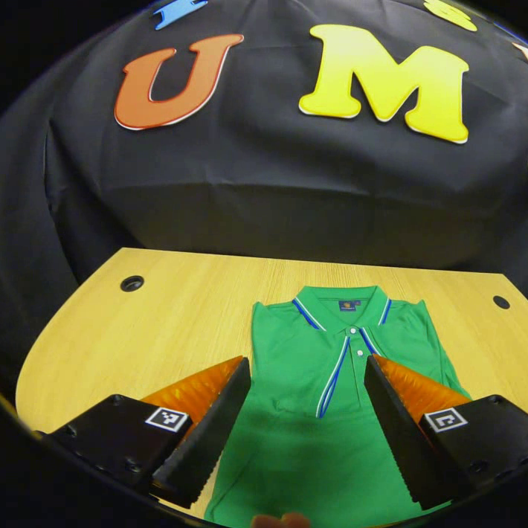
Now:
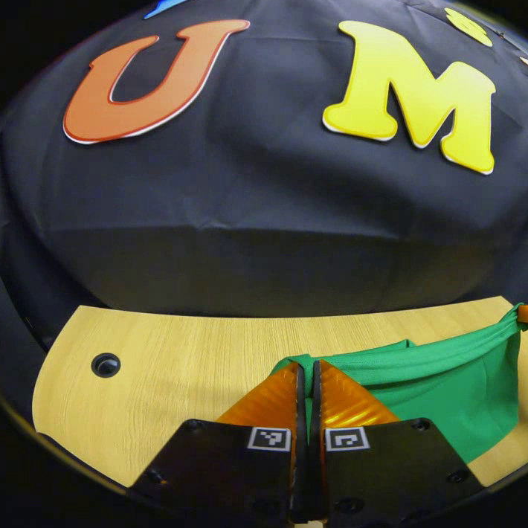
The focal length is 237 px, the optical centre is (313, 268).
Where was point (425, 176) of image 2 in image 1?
[389, 144]
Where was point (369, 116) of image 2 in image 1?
[335, 100]
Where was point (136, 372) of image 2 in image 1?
[152, 289]
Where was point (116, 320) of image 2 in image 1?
[148, 256]
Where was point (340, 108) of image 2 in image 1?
[312, 96]
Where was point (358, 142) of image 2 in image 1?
[328, 120]
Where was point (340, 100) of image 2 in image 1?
[312, 90]
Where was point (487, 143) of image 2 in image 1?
[458, 116]
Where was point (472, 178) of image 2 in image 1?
[444, 147]
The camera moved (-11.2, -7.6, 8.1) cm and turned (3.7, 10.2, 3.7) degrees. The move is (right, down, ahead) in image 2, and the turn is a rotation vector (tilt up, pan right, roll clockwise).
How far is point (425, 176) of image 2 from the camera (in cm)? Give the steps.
Match in image 1: (389, 144)
Lens distortion: too large to triangulate
Depth by eye ≈ 30.4 cm
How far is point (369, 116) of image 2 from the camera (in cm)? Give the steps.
Match in image 1: (335, 100)
Lens distortion: too large to triangulate
Depth by eye ≈ 25.1 cm
